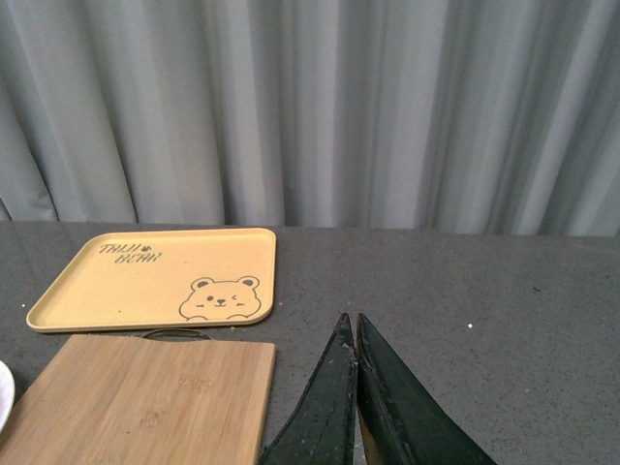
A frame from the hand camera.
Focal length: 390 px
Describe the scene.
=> A dark speckled tabletop stands in front of a grey curtain. On its left side are a yellow tray-like board with a bear drawing and a plain wooden board, with part of a white object at the left edge. Dark pointed gripper parts reach in from the bottom.
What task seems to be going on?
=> Unclear; nothing is visibly being handled
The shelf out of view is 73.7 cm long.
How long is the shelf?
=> 73.7 cm
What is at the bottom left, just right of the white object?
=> It is a brown wooden board.
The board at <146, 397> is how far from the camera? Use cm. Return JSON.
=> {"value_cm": 37.3}
